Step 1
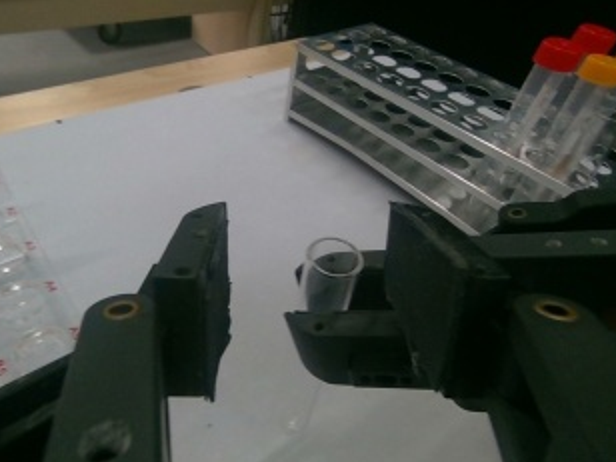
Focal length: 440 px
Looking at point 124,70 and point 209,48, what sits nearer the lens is point 124,70.
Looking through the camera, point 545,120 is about 272mm away.
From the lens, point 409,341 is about 96mm away.
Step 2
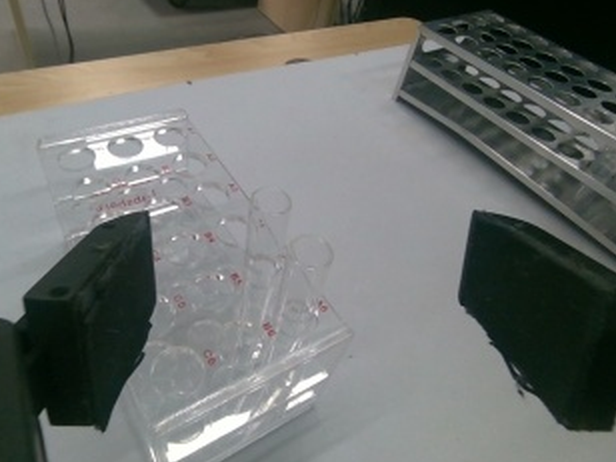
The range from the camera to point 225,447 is 184mm.
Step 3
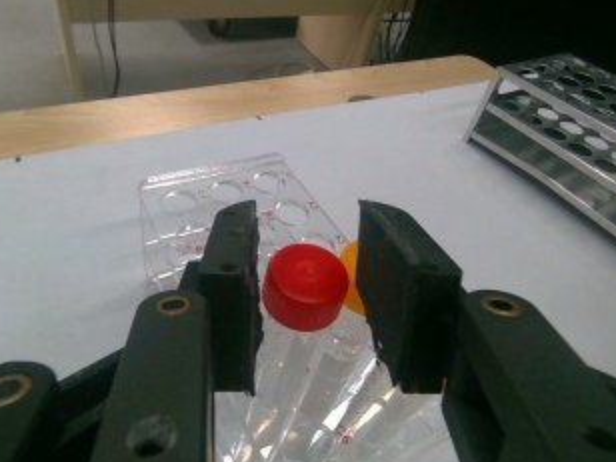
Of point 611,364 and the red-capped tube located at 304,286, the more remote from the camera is point 611,364.
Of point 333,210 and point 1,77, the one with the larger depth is point 1,77.
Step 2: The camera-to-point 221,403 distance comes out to 138mm.
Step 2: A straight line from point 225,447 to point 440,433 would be 107mm long.
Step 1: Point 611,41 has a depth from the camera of 267mm.
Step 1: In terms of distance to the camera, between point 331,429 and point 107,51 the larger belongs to point 107,51.
